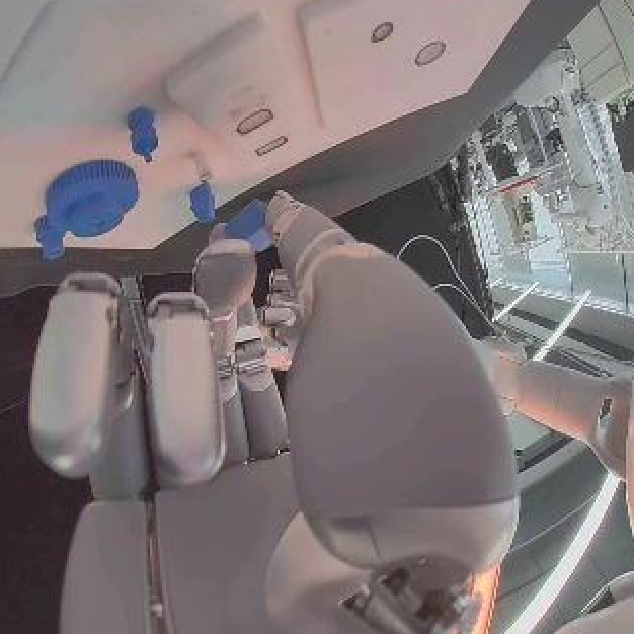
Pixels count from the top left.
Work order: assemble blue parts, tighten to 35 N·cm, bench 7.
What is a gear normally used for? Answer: It is used to transmit rotation and torque between moving parts of a machine.
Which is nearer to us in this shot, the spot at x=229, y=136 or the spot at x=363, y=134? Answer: Looks like the spot at x=229, y=136.
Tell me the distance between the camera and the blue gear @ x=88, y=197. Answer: I'd estimate 4.6 inches.
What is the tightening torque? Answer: 35 N·cm
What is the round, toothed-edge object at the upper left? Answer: It is a blue gear.
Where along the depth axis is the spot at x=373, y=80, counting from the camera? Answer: Somewhere near 5.9 inches.
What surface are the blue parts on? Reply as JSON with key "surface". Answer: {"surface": "pale, whitish panel"}
